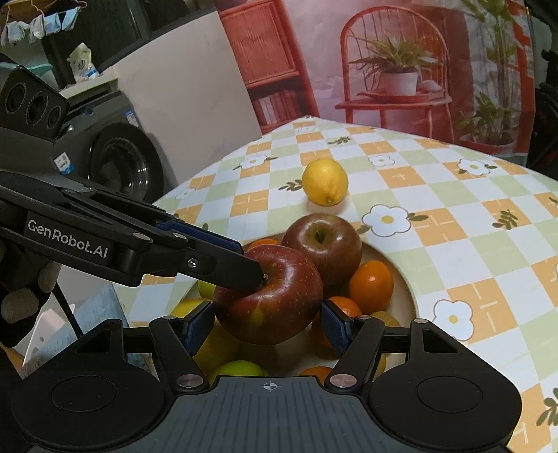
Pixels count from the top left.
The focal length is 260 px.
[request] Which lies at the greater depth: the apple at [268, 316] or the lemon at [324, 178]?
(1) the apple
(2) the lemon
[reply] (2) the lemon
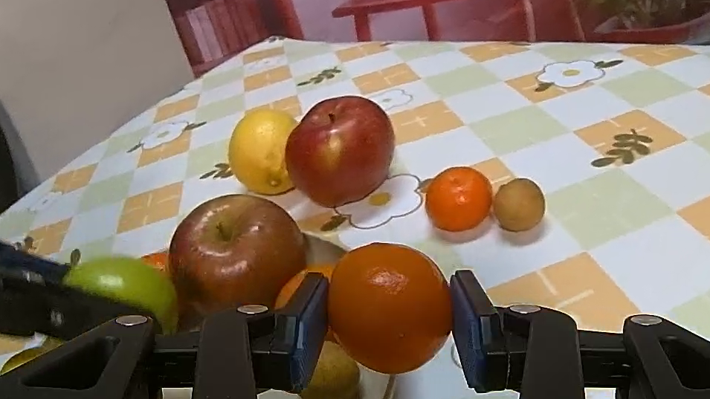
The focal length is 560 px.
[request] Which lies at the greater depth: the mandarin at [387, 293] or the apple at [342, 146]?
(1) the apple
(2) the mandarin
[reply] (1) the apple
